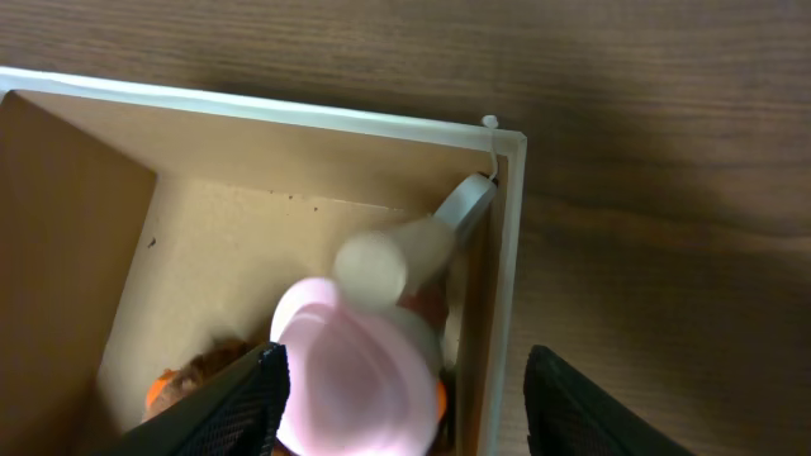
move needed by the fingertips to reach the pink toy, gripper frame
Roughly 1.1 centimetres left, 2.3 centimetres down and 1.0 centimetres forward.
